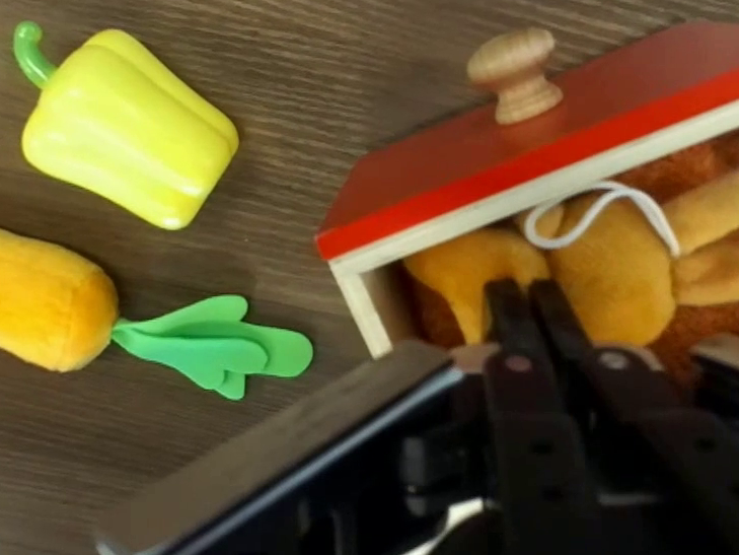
Input: Looking at this photo, would you say the pulled-out drawer seen at (598, 113) is nearer to the camera than the yellow toy pepper seen at (132, 128)?
A) Yes B) No
Output: A)
Input: Can you measure the surface at (413, 177) to the surface at (4, 277)?
A) 16.1 centimeters B) 8.3 centimeters
Output: A)
Input: What's the range from the camera to the surface at (625, 155)?
A) 15.8 centimeters B) 36.9 centimeters C) 10.3 centimeters D) 24.1 centimeters
Output: A)
